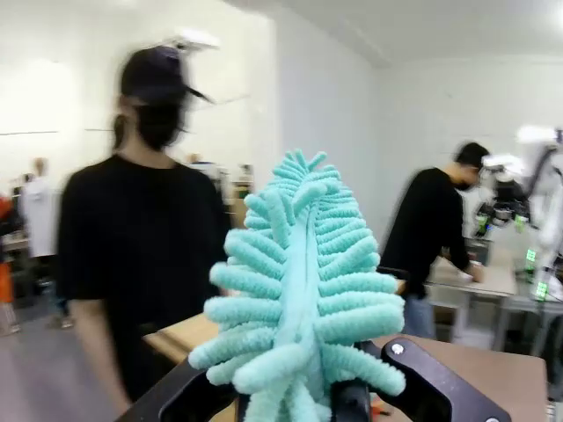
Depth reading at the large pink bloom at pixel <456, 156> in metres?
No large pink bloom in this image
